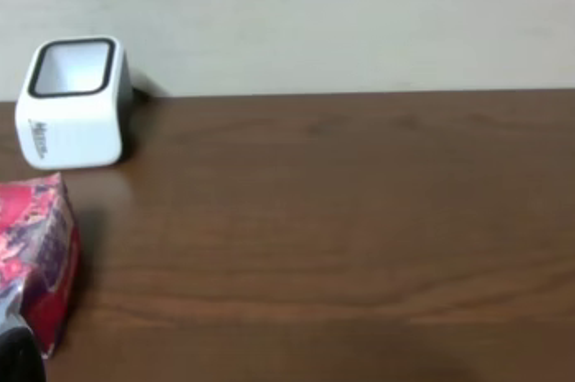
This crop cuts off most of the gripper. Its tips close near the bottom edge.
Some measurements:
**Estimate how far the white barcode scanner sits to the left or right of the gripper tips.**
Left by 20.3 centimeters.

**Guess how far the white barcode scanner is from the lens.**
About 46.0 centimeters.

